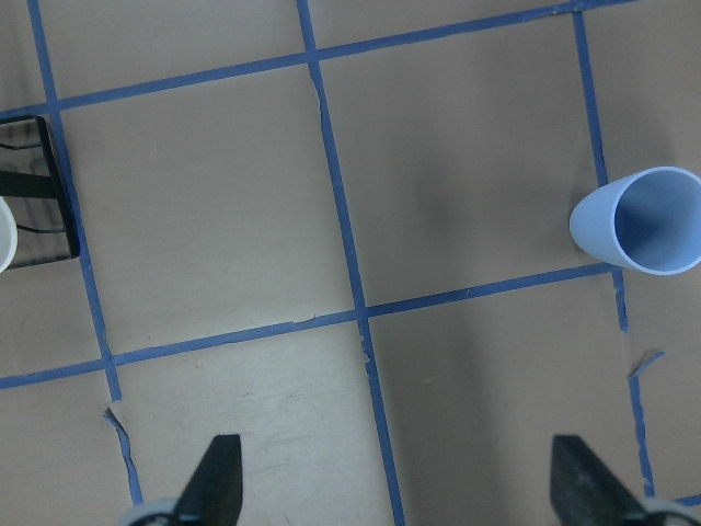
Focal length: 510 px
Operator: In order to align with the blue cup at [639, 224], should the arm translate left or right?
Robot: Right
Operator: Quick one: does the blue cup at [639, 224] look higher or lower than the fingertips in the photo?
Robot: Higher
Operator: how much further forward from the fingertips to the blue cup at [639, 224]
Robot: About 310 millimeters
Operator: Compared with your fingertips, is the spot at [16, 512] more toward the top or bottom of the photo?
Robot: Bottom
